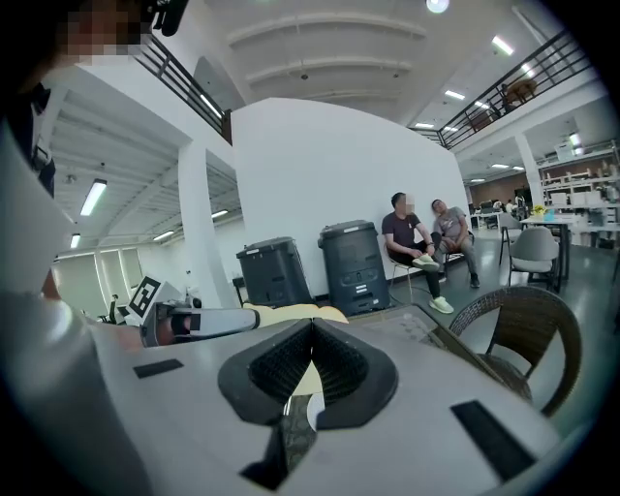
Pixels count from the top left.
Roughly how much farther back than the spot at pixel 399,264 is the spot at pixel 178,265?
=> 3.30 metres
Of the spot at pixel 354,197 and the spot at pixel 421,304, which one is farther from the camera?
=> the spot at pixel 354,197
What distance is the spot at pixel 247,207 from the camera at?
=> 2.16 metres
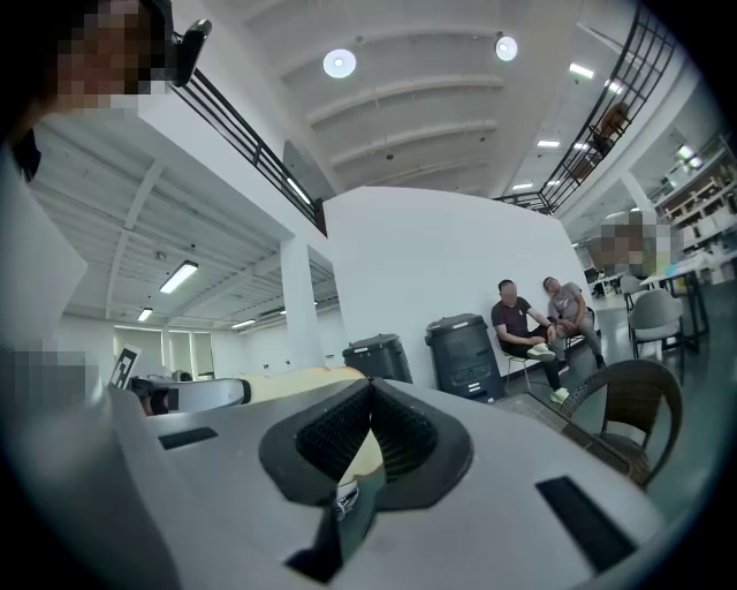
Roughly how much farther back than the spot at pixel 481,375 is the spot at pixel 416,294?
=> 1.07 metres
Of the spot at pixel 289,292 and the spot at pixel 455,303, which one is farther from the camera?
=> the spot at pixel 455,303
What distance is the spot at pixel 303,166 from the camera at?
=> 4.04 metres
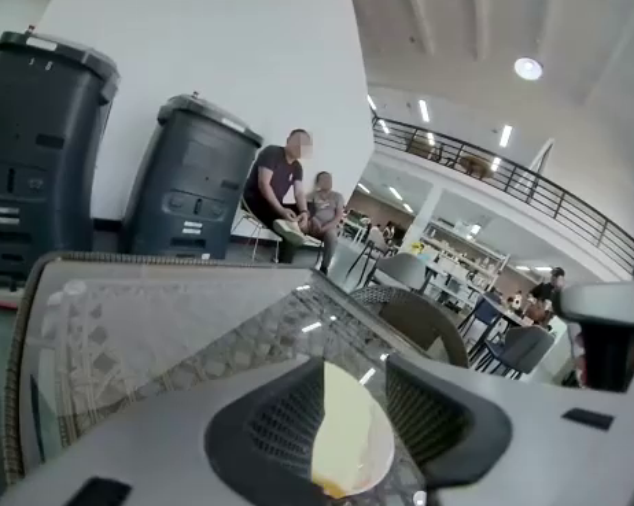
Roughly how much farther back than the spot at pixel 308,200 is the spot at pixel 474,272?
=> 1.11 metres
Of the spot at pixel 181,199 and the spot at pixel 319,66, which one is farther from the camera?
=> the spot at pixel 319,66
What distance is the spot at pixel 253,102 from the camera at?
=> 1.64 metres
